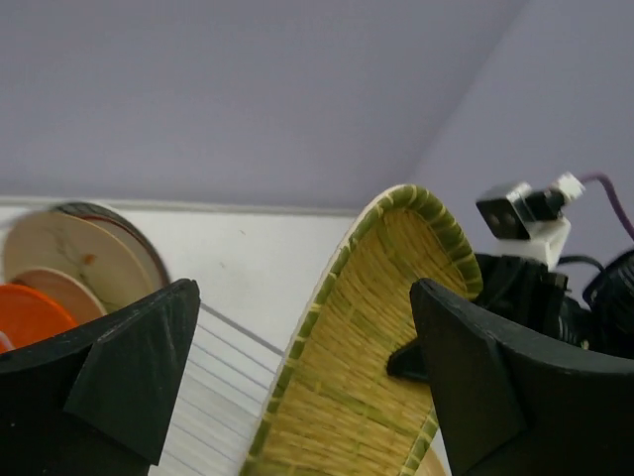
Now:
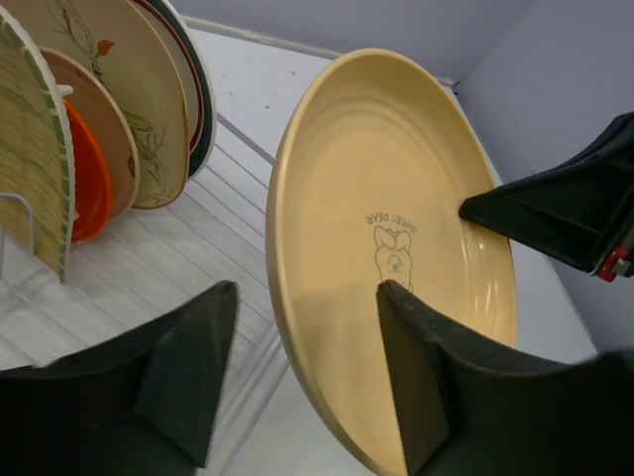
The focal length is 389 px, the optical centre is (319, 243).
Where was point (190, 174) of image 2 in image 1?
hidden
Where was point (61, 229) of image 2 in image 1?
hidden
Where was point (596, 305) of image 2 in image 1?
hidden
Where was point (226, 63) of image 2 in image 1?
[185, 236]
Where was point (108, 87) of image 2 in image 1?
[91, 286]
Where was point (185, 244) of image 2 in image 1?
hidden
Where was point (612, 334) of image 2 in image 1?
hidden
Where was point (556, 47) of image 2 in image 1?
[451, 180]
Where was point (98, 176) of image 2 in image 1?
hidden
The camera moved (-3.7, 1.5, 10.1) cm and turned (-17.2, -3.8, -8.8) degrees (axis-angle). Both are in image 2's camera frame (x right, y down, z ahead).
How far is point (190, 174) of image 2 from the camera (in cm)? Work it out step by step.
In image 1: hidden, so can't triangulate
Estimated depth ≈ 35.5 cm
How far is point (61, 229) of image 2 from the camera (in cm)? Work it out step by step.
In image 1: hidden, so can't triangulate
Estimated depth ≈ 27.2 cm
